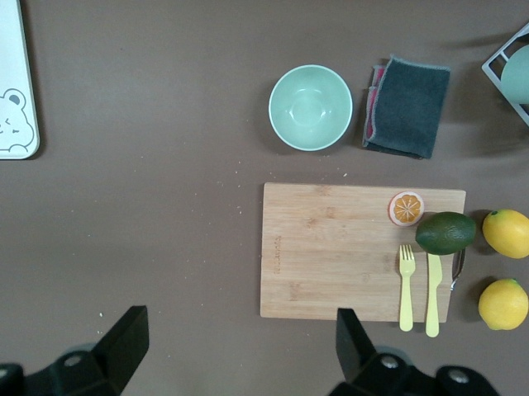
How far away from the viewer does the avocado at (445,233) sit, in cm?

47 cm

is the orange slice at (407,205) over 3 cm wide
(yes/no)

yes

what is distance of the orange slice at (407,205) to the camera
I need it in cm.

51 cm

